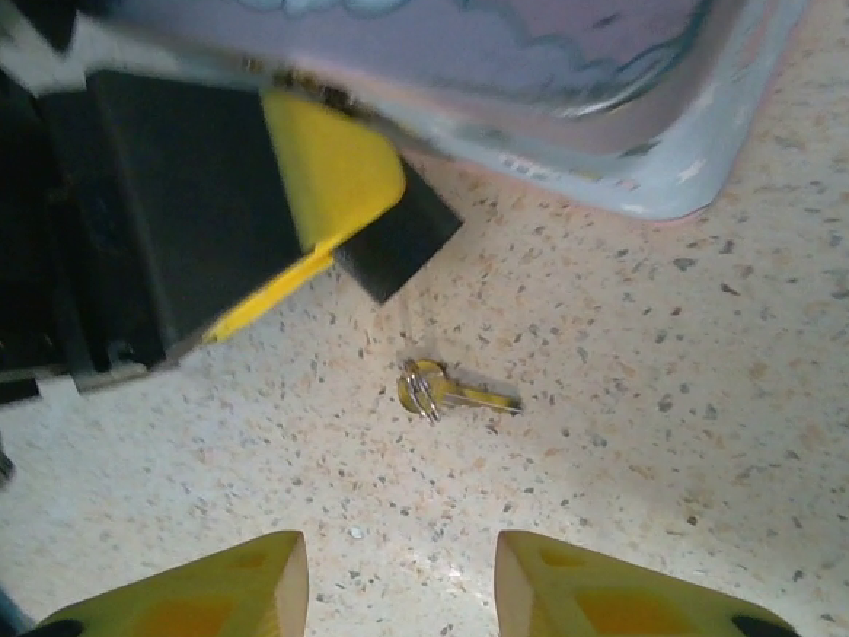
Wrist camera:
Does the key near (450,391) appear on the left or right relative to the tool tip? Right, judging by the image.
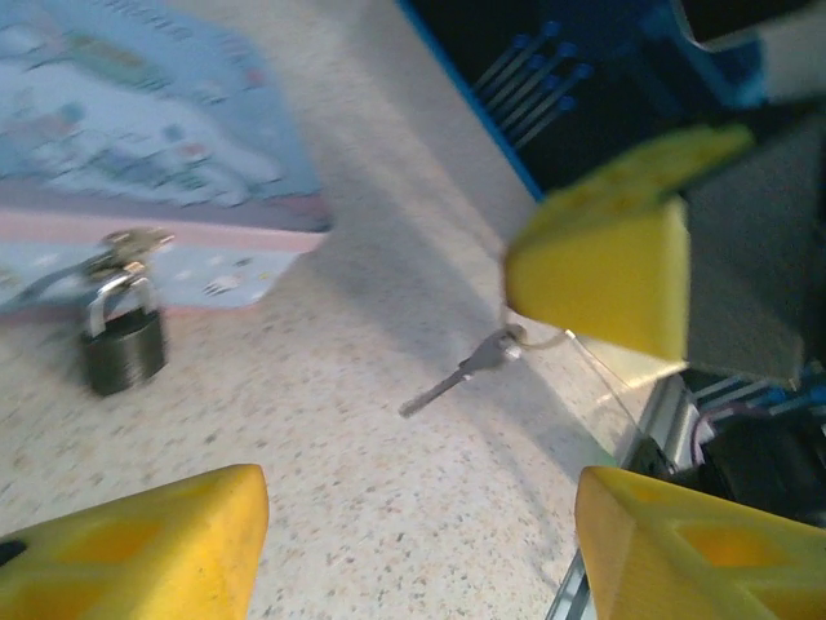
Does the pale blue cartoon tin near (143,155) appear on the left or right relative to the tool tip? Left, judging by the image.
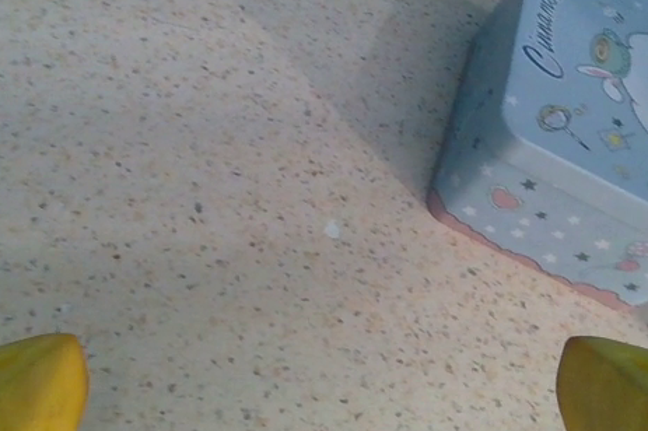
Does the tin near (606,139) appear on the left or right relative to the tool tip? Right, judging by the image.
